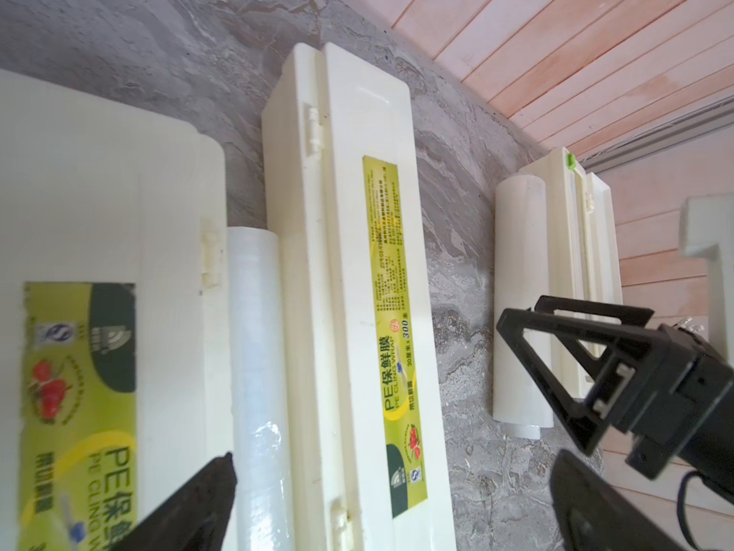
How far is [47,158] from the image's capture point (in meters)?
0.12

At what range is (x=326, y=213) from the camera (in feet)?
0.66

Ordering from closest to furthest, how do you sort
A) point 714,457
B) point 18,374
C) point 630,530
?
point 630,530
point 18,374
point 714,457

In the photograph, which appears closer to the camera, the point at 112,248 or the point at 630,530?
the point at 630,530

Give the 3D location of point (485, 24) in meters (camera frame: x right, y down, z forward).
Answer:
(0.155, -0.304, 0.415)

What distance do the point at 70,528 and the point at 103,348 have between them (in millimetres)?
56

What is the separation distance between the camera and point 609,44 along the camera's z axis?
439mm

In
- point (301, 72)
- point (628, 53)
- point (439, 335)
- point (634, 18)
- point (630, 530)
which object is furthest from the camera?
point (628, 53)

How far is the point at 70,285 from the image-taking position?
0.405 ft

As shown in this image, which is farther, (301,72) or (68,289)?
(301,72)

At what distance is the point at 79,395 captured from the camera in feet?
0.39

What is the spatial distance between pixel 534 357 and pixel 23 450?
214 millimetres

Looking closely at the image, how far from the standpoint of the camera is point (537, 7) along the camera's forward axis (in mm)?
394

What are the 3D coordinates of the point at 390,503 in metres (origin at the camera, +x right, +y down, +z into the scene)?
(0.014, 0.124, 0.184)

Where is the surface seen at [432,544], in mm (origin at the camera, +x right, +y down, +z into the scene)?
(41, 158, 196)

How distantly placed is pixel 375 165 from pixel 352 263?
0.07 meters

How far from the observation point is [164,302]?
0.14 meters

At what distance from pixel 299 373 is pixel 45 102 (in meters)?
0.15

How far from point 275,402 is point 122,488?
0.09 m

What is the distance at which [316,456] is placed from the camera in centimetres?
18.3

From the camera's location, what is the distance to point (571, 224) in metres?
0.44

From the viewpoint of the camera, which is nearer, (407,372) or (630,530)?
(630,530)

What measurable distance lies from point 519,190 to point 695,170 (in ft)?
1.48
